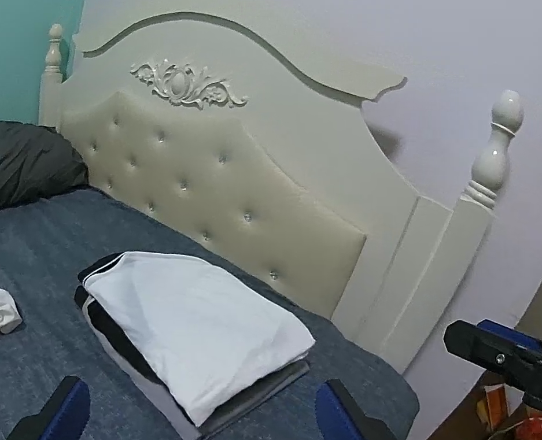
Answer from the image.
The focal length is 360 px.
> the depth at point (x=262, y=290)? In centimeters, please. Answer in a sentence.
It's about 76.9cm away.
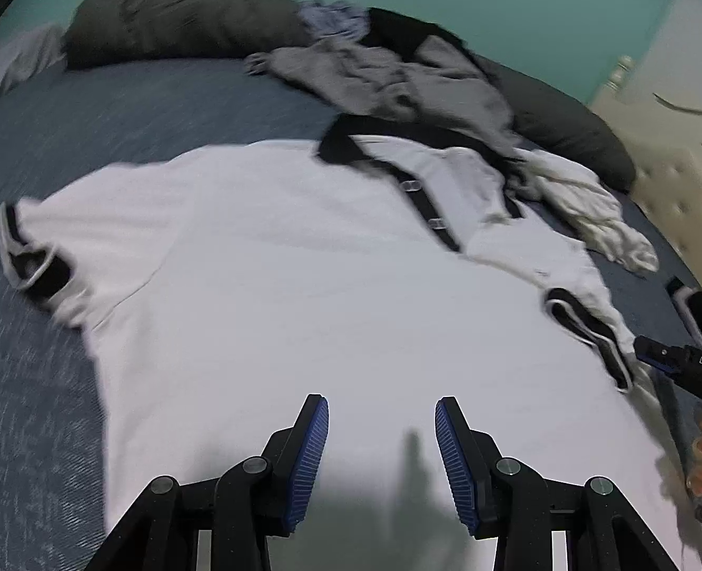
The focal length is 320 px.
> the depth at point (x=347, y=317)? In centimeters, please. Answer in a sentence.
It's about 17.8cm away.
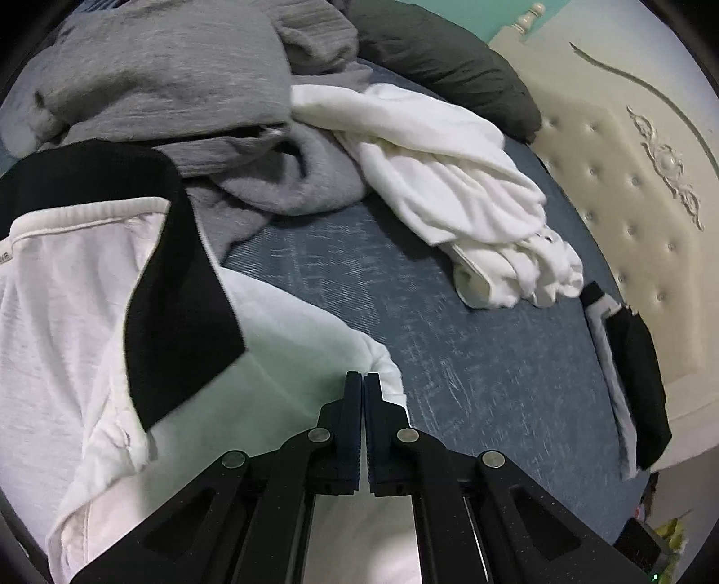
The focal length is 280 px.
> the depth at point (x=531, y=95)? In centimeters, please. Answer in a sentence.
It's about 53.6cm away.
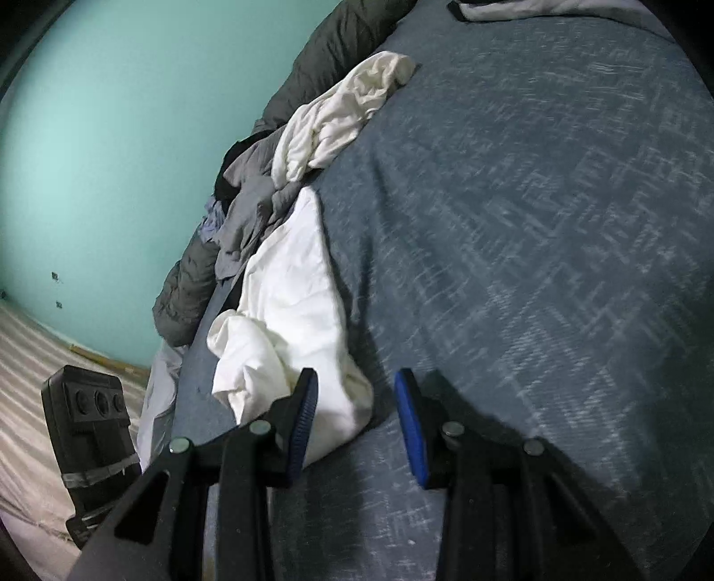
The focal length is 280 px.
> the depth at point (x=366, y=193)? In centimeters, please. Answer in a sentence.
It's about 26.0cm away.
